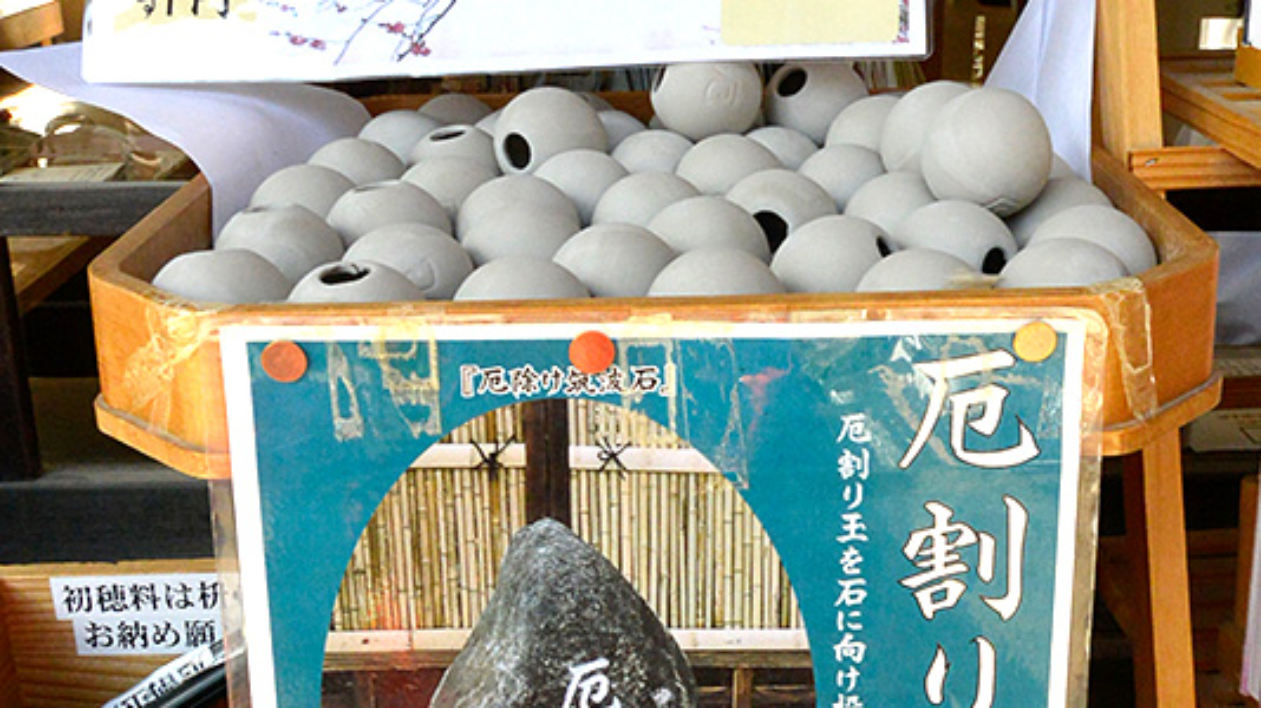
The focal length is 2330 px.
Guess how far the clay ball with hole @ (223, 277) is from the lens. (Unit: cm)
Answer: 66.5 centimetres
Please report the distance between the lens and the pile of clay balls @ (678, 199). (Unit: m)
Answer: 0.749 metres
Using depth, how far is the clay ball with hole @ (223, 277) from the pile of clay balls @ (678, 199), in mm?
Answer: 156 millimetres
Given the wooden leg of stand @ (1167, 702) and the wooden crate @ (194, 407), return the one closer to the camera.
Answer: The wooden crate
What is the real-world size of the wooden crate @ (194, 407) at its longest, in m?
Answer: 0.311 metres
